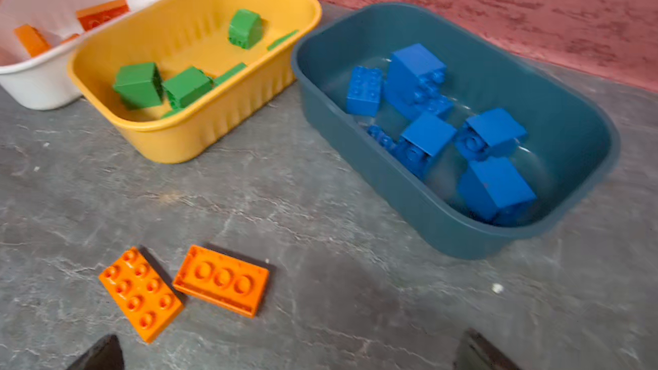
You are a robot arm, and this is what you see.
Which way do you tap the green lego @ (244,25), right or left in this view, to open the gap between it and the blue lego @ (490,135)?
left
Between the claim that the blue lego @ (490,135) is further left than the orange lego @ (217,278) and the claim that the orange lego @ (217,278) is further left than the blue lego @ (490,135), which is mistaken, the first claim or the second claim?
the first claim
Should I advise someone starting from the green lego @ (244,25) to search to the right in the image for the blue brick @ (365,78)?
yes
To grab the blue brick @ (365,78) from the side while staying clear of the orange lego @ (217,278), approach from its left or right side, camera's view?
right
